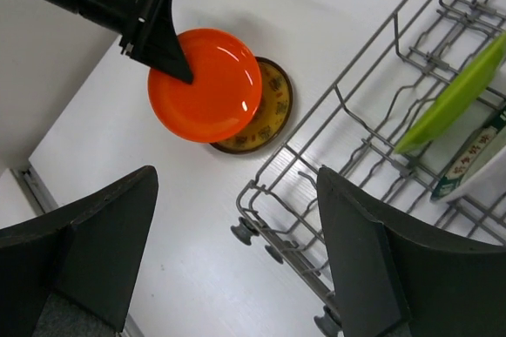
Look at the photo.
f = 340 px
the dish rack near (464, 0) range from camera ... 421 mm
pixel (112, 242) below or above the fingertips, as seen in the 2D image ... below
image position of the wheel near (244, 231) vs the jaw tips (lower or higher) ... lower
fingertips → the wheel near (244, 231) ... 232 mm
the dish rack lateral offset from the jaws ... 272 mm right
